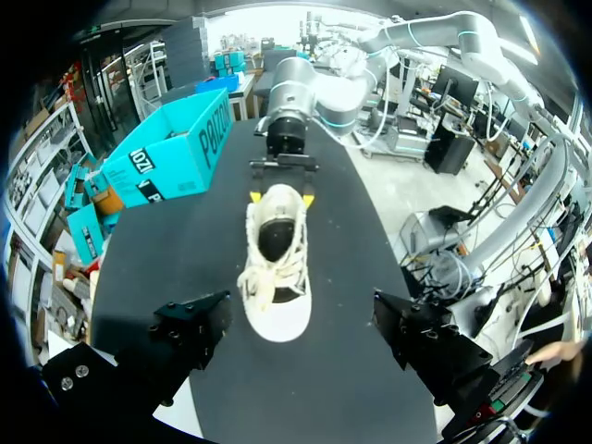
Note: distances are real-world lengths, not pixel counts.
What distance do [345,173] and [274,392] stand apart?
0.489 m

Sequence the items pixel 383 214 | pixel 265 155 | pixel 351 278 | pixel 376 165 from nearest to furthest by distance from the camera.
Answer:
pixel 351 278
pixel 265 155
pixel 383 214
pixel 376 165

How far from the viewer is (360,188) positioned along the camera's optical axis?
450 mm

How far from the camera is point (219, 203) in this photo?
397 millimetres

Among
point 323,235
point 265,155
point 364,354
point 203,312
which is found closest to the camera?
point 203,312

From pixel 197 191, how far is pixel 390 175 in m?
1.745

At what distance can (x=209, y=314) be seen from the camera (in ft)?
0.247

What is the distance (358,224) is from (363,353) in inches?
9.63

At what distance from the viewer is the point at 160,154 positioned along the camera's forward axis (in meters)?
0.300

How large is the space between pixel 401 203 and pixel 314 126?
1160 millimetres

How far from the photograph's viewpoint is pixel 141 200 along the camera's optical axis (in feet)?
1.225

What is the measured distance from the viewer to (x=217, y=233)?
0.351 m

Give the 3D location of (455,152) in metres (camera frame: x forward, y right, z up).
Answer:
(1.557, 1.730, 0.846)

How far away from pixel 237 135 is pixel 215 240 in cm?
41.6

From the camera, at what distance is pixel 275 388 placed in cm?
20.4

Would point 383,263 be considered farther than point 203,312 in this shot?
Yes

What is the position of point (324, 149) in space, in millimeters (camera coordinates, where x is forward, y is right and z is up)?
(543, 69, 231)

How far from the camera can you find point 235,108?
118.3 cm

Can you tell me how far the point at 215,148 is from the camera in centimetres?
47.1

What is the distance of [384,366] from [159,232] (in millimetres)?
492

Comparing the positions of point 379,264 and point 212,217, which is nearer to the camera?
point 379,264

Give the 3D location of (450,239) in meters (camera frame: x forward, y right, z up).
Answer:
(0.903, 0.881, -0.067)

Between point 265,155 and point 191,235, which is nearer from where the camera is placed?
point 191,235
